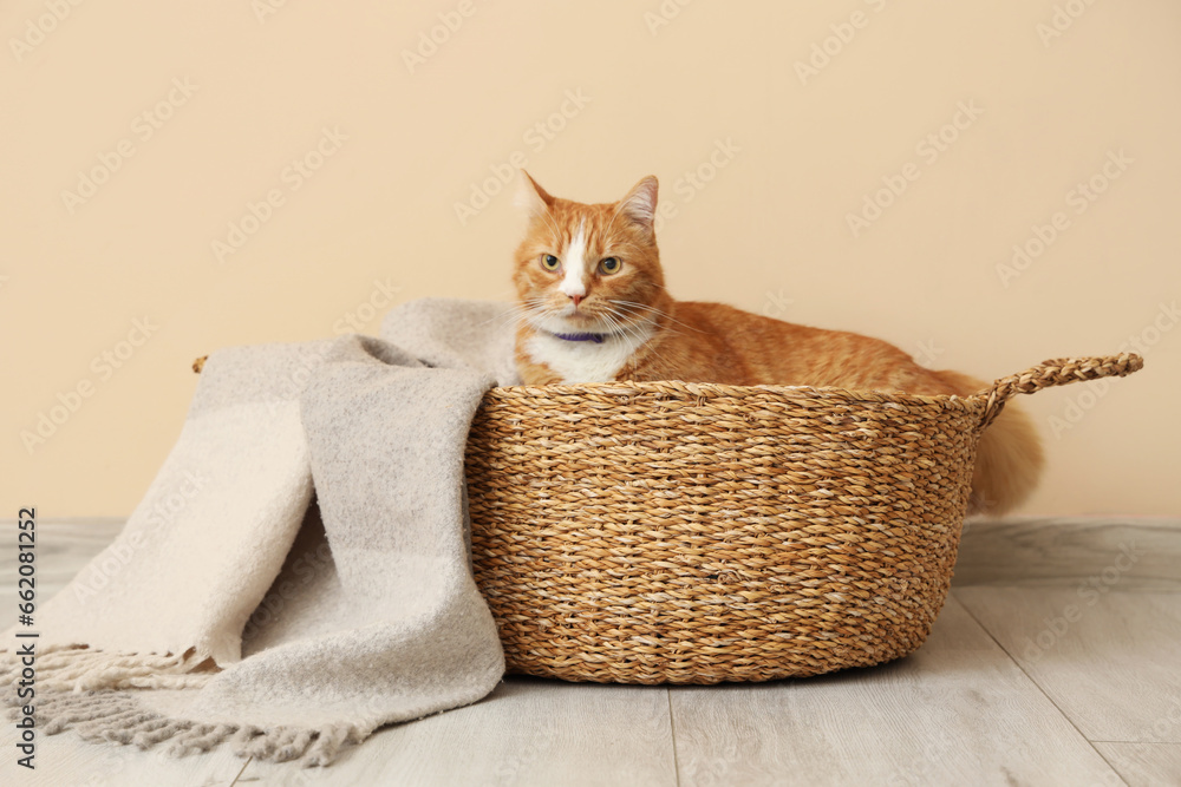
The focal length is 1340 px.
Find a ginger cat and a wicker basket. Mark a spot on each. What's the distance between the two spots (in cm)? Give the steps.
Ginger cat: pixel (704, 343), depth ~ 103.2 cm
Wicker basket: pixel (722, 524), depth ~ 86.9 cm
Gap across the image ~ 12.3 cm
Depth gap = 103.2 - 86.9 = 16.3 cm
Distance = sqrt(gap across the image**2 + depth gap**2) = sqrt(12.3**2 + 16.3**2) = 20.4 cm
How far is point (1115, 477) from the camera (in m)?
1.243
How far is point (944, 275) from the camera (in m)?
1.230
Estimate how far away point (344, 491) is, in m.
0.904
